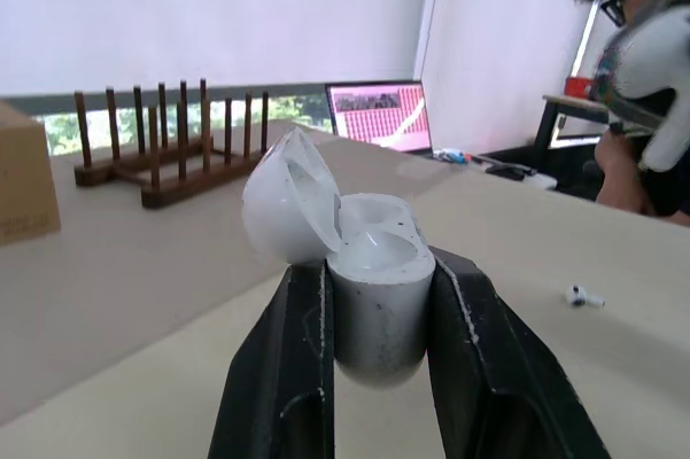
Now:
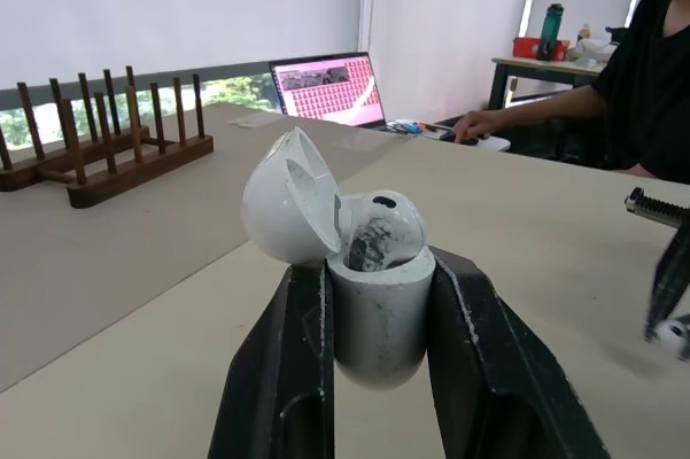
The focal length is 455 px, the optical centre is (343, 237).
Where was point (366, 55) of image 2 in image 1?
[420, 83]
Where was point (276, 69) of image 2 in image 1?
[331, 90]
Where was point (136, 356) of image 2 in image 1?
[207, 358]
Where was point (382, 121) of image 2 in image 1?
[429, 149]
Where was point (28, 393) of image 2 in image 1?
[111, 380]
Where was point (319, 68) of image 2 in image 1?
[373, 92]
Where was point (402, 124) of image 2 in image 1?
[448, 153]
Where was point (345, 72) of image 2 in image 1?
[397, 99]
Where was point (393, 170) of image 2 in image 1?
[446, 201]
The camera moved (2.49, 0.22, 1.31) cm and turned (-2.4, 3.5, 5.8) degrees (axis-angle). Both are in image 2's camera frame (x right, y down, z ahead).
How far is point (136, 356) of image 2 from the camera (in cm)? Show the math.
Match in image 1: (207, 358)
Lens distortion: small
Corrected for the turn = (207, 358) rotated by (2.4, -3.5, -5.8) degrees = (190, 355)
Parallax in x = 190 - 136 = 54 px
Pixels from centre = 190 - 343 = -153 px
Depth = (focal length * move right - pixels from centre * move ahead) / parallax = (455 * 2.49 - (-153) * 1.31) / 54 = (1132.95 - (-200.43)) / 54 = 1333.38 / 54 = 24.7 cm
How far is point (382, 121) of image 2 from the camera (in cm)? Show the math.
Match in image 1: (429, 149)
Lens distortion: small
Corrected for the turn = (429, 149) rotated by (2.4, -3.5, -5.8) degrees = (391, 123)
Parallax in x = 391 - 382 = 9 px, too small to triangulate
Depth ≈ 118.4 cm
